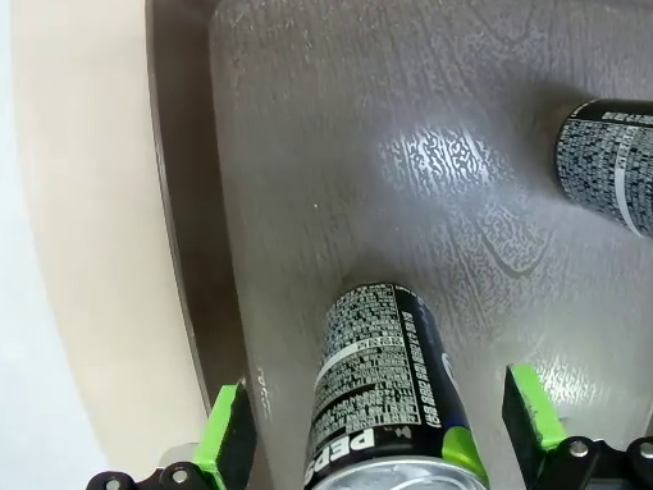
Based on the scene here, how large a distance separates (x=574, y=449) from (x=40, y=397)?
283 mm

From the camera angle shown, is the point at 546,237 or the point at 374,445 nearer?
the point at 374,445

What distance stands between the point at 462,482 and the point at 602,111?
5.85 inches

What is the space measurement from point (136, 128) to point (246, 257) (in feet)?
0.253

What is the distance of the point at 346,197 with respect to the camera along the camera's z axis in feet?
0.648

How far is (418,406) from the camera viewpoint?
4.58 inches

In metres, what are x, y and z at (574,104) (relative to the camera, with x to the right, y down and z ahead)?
(0.111, -0.066, 0.183)

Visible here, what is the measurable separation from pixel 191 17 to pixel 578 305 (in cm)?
22.7

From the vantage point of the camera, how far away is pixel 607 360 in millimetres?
224

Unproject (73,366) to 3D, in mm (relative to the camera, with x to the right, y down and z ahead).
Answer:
(-144, 67, 230)

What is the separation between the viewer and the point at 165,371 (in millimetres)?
229

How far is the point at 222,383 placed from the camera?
0.212 m

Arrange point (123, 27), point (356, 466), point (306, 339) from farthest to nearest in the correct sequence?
point (306, 339) → point (123, 27) → point (356, 466)

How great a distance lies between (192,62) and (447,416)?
0.523 ft

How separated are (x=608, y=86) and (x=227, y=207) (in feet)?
0.606

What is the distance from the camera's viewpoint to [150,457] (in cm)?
25.0

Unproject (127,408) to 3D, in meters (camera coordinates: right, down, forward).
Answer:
(-0.116, 0.092, 0.238)

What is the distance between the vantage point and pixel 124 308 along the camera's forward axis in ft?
0.714

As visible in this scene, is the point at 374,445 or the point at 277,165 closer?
the point at 374,445

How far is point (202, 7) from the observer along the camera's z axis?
168 mm

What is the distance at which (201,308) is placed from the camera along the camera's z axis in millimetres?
196

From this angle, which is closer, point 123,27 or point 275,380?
point 123,27

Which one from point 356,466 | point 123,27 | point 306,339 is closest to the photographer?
point 356,466
